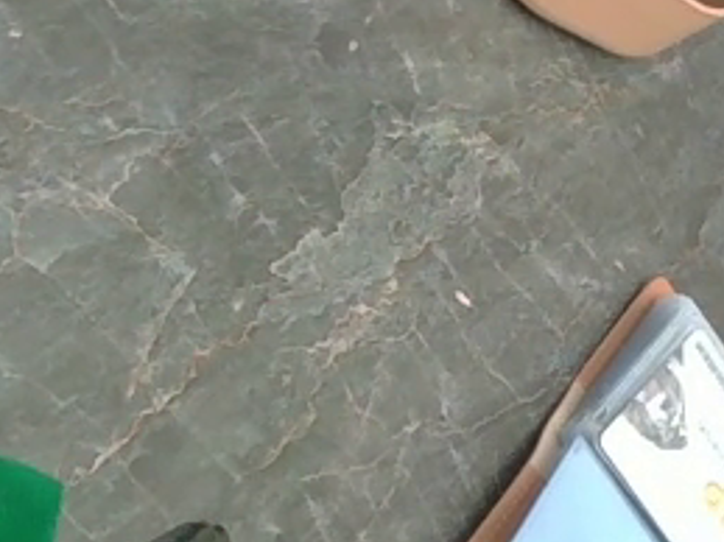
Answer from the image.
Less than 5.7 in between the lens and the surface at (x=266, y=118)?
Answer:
no
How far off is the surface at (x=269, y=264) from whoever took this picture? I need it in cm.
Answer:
~30.0 cm
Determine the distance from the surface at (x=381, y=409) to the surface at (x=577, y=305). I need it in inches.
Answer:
~3.5 in
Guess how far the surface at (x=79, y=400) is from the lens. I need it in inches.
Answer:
~10.2 in
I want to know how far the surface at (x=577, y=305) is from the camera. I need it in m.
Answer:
~0.364 m
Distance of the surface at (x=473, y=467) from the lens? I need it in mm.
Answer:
~315 mm
